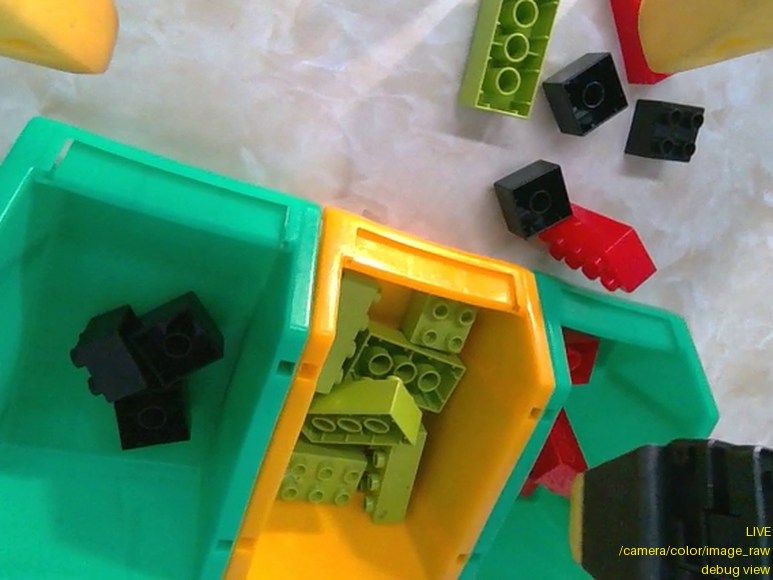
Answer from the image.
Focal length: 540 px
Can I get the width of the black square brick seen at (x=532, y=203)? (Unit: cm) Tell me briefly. It measures about 3.6 centimeters.
